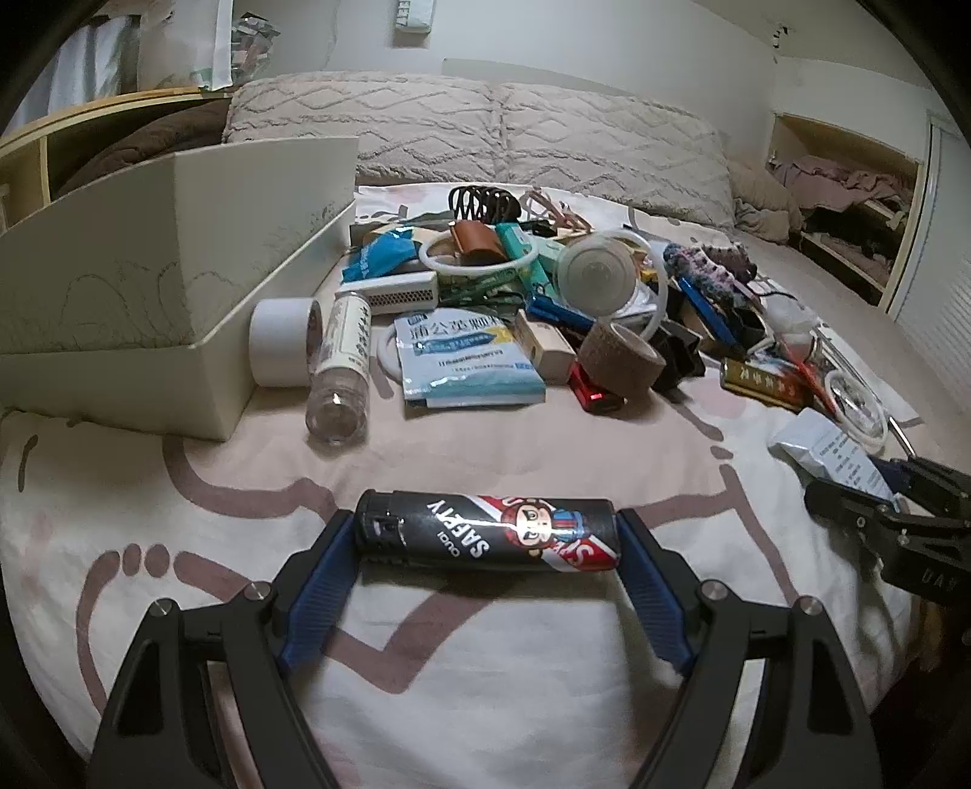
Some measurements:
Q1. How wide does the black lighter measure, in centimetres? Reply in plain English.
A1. It's about 2.2cm across.

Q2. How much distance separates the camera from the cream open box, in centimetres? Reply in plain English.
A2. Close to 8.5cm.

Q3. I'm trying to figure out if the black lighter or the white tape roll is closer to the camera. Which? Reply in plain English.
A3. the black lighter

